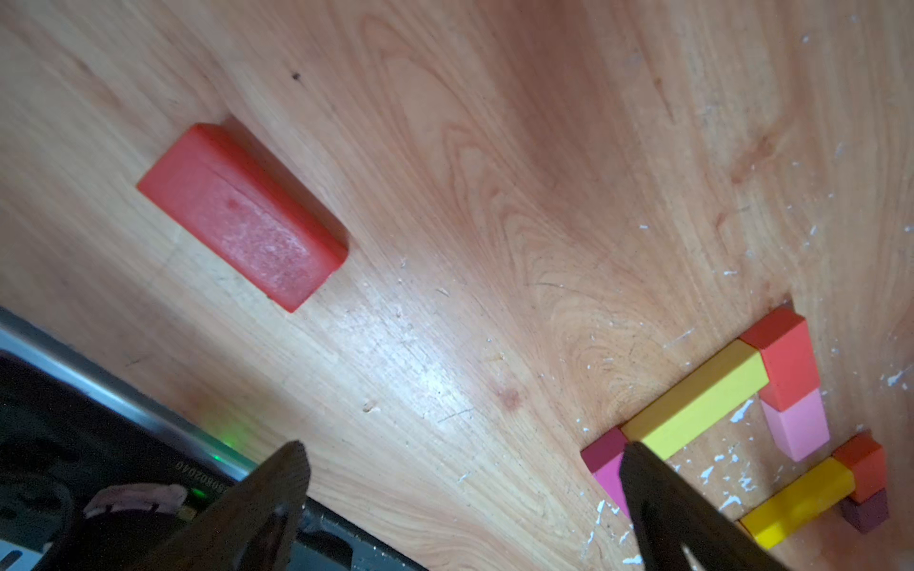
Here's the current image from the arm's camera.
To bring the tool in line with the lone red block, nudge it left.
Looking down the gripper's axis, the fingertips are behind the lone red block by 45 millimeters.
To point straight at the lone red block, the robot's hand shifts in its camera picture up.
